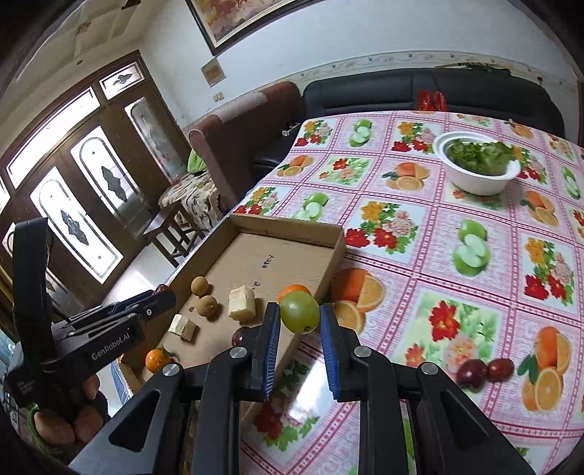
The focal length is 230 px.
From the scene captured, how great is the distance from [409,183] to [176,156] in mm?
3354

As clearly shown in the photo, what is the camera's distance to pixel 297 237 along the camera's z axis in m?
0.30

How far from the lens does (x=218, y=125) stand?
1.12 metres

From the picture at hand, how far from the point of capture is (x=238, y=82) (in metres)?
1.73

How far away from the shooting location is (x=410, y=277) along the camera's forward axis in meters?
0.22

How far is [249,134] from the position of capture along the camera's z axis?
131.4 cm

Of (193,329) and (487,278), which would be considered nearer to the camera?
(487,278)

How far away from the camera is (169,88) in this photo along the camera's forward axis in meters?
2.13

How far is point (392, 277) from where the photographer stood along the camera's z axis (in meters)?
0.23

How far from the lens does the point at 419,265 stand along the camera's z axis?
0.738 ft

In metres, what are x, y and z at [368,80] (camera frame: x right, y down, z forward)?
(0.448, -1.099, 1.082)

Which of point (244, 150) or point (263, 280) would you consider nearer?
point (263, 280)

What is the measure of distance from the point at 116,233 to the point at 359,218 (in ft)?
10.20

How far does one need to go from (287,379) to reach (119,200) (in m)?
3.13

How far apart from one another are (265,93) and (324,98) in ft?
1.40

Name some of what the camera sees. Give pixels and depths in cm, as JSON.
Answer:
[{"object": "fruit-print tablecloth", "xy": [438, 263], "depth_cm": 21.6}, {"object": "green grape", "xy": [300, 311], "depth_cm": 11.9}]

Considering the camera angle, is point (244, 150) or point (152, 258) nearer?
point (244, 150)

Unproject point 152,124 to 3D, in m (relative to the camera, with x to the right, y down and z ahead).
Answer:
(-2.020, -1.762, 2.245)
